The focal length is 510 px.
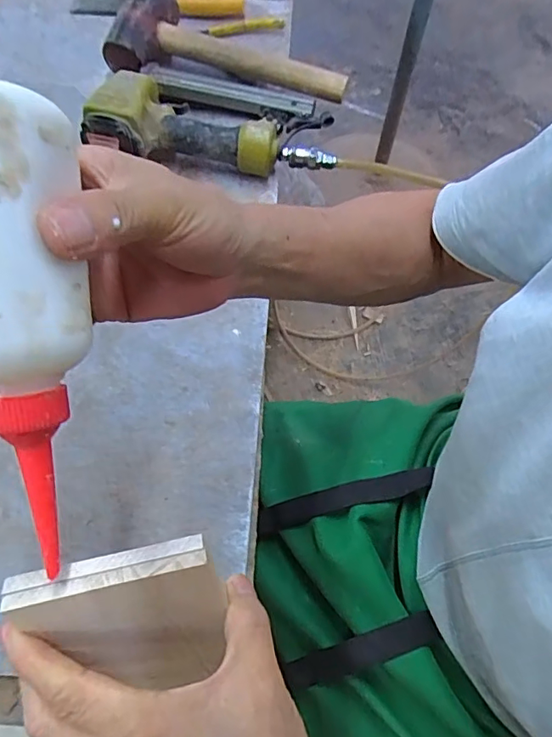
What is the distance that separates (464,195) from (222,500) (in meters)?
0.289

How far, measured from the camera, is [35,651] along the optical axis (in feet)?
0.731

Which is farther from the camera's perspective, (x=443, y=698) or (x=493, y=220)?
(x=443, y=698)

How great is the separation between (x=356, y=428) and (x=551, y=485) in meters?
0.283

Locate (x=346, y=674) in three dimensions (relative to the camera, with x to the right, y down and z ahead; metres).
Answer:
(0.058, 0.251, 0.413)

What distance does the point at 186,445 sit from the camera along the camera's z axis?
0.434 m

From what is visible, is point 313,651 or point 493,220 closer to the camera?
point 493,220

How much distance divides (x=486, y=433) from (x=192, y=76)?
1.773 ft

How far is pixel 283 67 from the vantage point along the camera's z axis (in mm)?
599

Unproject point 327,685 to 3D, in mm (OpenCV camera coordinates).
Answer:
(44, 273, 435)

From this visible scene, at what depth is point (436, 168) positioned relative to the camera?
158.9cm

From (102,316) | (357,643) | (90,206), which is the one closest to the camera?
(90,206)

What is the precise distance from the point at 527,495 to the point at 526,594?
57 millimetres

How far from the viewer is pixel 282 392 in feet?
3.847

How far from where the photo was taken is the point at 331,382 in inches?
47.25

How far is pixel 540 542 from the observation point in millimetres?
256

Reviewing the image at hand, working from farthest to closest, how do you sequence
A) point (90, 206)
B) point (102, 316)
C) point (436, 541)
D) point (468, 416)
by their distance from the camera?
point (436, 541)
point (468, 416)
point (102, 316)
point (90, 206)

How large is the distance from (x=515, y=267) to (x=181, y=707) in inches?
11.94

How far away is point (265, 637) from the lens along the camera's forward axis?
236 millimetres

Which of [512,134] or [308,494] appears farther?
[512,134]

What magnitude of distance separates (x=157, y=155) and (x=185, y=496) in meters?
0.363

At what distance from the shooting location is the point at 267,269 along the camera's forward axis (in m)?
0.281

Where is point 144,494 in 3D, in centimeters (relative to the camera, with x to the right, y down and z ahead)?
(-10.6, 10.2, 41.7)
